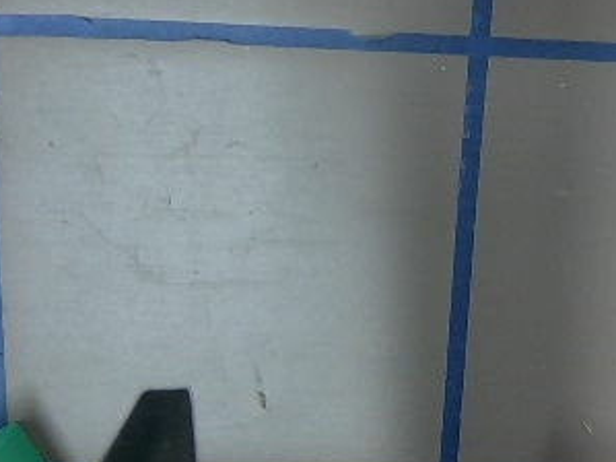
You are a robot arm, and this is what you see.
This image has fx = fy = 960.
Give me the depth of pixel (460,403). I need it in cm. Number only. 52.3
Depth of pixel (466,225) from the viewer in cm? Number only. 49.2
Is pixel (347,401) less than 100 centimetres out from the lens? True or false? true
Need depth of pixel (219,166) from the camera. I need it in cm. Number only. 48.7
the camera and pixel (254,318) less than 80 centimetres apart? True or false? true
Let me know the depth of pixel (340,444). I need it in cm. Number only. 53.2
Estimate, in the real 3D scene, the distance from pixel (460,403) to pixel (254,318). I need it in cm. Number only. 12.0
